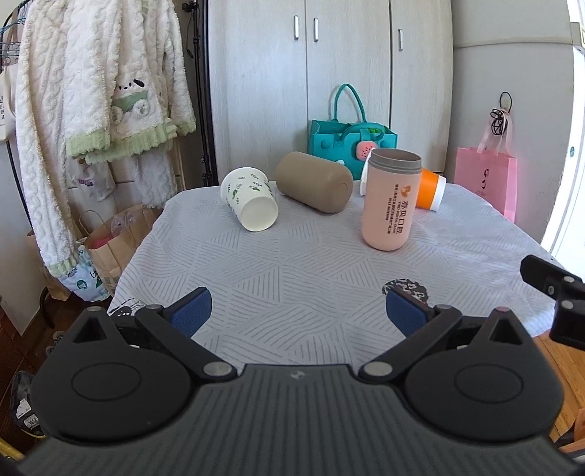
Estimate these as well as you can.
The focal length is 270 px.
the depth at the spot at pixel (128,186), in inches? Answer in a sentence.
The spot at pixel (128,186) lies at roughly 41.8 in from the camera.
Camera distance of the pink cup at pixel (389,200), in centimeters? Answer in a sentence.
The pink cup at pixel (389,200) lies at roughly 27.8 cm from the camera.
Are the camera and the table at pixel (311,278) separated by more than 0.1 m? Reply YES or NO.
YES
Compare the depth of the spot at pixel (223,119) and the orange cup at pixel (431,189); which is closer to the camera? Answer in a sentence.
Of the spot at pixel (223,119) and the orange cup at pixel (431,189), the shallower in depth is the orange cup at pixel (431,189).
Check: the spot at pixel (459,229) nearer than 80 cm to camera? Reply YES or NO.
YES
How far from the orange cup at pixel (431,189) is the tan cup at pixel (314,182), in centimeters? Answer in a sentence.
Between the tan cup at pixel (314,182) and the orange cup at pixel (431,189), the distance is 18.9 cm.
